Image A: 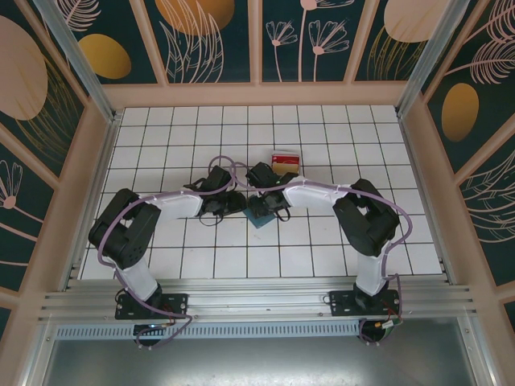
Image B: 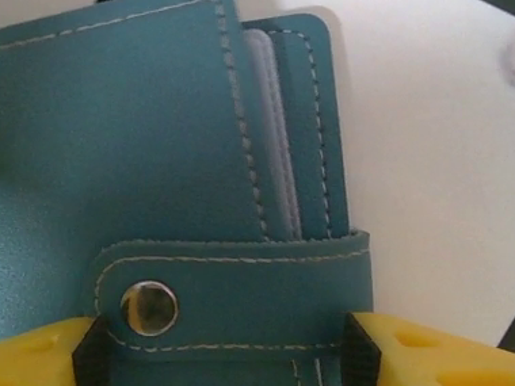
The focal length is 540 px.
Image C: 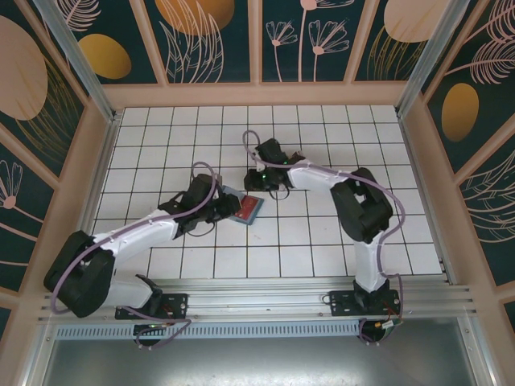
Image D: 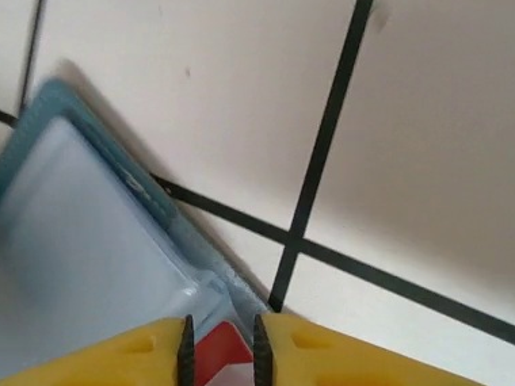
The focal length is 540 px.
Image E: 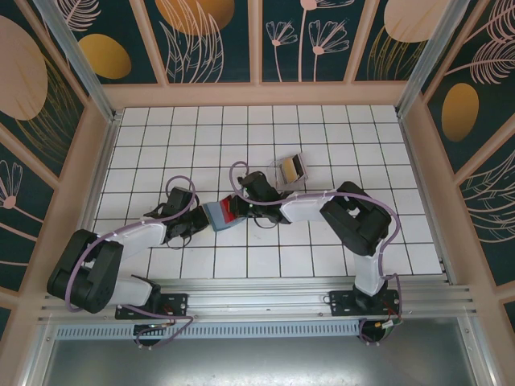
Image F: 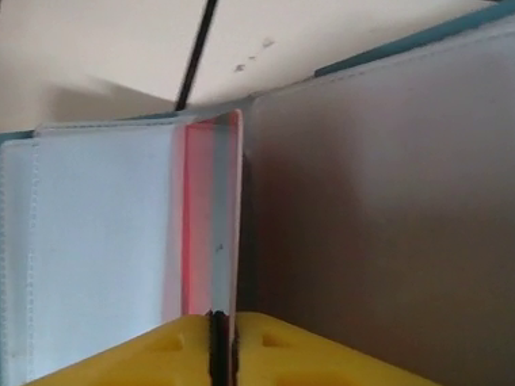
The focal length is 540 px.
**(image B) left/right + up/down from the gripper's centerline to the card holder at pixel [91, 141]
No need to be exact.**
Just 2 cm left and 3 cm up.

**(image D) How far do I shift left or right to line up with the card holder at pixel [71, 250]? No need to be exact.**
Maybe 5 cm left.

